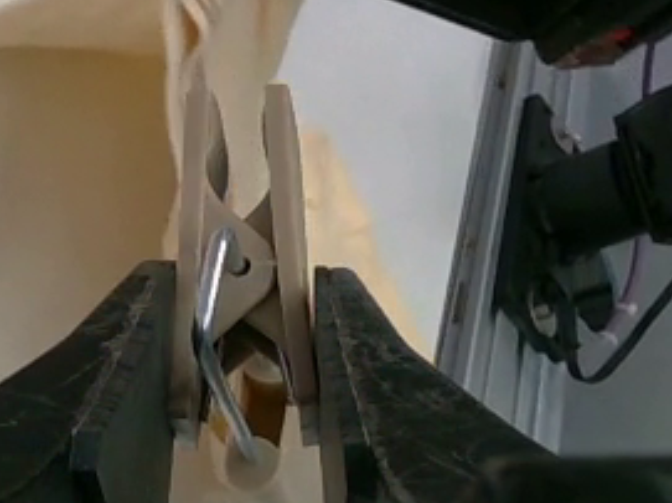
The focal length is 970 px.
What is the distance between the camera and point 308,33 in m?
0.493

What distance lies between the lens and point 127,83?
371mm

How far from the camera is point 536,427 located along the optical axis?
55.2 centimetres

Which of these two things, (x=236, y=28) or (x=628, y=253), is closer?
(x=236, y=28)

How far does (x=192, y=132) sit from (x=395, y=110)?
398mm

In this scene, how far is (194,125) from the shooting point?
15.1 centimetres

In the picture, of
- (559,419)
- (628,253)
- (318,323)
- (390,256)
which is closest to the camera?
(318,323)

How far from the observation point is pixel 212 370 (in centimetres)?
13.6

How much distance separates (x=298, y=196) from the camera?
5.79 inches

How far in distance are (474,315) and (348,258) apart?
11.1 centimetres

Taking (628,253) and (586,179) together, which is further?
(628,253)

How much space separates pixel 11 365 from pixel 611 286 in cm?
48.3

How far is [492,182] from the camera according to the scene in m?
0.598

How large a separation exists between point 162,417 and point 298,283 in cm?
2.8

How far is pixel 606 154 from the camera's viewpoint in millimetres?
594

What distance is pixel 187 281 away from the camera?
0.458 feet

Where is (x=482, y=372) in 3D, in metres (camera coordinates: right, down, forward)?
(0.077, 0.063, 0.524)

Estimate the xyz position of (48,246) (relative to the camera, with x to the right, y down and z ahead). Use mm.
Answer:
(-96, -2, 320)

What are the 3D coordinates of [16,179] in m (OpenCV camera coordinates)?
(-0.106, -0.024, 0.316)

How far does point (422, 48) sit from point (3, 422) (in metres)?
0.529

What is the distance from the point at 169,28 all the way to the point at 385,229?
308 mm

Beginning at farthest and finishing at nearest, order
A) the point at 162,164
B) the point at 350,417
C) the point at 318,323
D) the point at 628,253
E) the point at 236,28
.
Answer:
the point at 628,253
the point at 162,164
the point at 236,28
the point at 318,323
the point at 350,417
